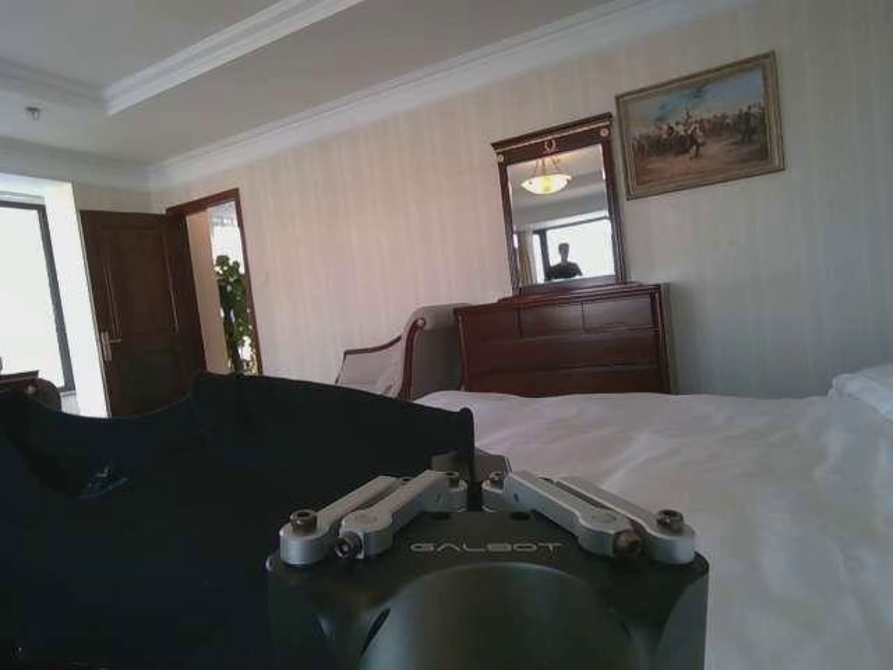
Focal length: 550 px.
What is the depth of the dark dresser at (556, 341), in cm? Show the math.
Physical size ≈ 113.2 cm
Endpoints: (460, 345), (665, 337)
Size in pixels = √((665 − 460)² + (345 − 337)²) = 205 px
Distance from the camera = focal length × physical size ÷ size in pixels = 550 × 113.2 ÷ 205 = 303.7 cm
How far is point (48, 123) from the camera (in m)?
3.796
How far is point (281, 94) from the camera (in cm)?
379.0
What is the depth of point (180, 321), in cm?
505.8
